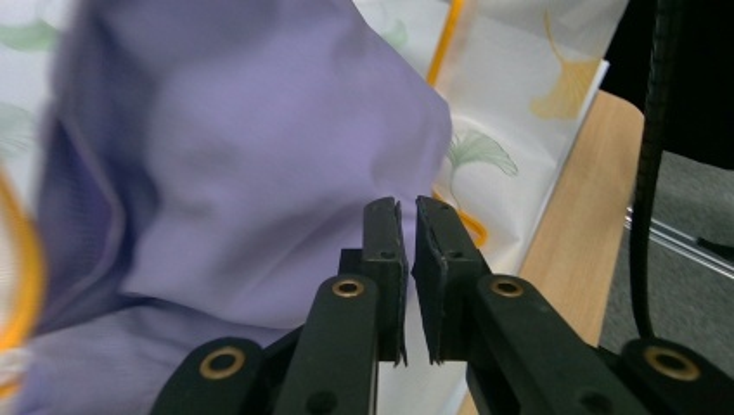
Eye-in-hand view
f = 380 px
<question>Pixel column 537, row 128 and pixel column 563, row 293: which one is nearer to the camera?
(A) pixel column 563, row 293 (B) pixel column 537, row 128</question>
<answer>A</answer>
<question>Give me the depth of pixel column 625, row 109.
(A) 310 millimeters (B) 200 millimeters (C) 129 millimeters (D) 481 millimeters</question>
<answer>A</answer>
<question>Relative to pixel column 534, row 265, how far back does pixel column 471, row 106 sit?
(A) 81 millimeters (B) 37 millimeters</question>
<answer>B</answer>
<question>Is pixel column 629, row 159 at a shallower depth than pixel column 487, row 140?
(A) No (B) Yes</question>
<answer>A</answer>
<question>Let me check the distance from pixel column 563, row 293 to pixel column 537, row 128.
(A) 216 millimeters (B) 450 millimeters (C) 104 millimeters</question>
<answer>C</answer>
